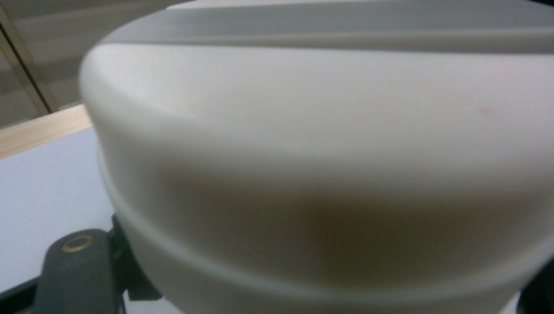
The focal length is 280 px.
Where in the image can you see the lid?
[327,162]

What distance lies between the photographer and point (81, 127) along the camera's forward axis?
27.7 cm

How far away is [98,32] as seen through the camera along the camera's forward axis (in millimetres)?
1140

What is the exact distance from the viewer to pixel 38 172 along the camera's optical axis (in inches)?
7.59

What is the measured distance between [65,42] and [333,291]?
1.389 meters

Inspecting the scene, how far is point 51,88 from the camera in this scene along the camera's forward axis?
3.622ft

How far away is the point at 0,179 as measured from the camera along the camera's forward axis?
0.186 metres

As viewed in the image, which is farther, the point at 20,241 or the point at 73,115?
the point at 73,115

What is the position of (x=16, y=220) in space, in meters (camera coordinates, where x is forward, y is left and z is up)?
(0.160, 0.148, -0.036)

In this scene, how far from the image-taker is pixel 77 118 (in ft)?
0.953

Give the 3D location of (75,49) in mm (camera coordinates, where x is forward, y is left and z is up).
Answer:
(1108, 796, 426)

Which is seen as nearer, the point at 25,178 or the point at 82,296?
the point at 82,296

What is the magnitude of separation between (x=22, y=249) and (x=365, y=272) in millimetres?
174

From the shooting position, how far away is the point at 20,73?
1.014 meters

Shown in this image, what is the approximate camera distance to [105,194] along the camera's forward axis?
176 mm

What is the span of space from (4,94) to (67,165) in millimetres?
1176

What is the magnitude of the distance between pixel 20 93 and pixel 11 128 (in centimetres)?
104.8
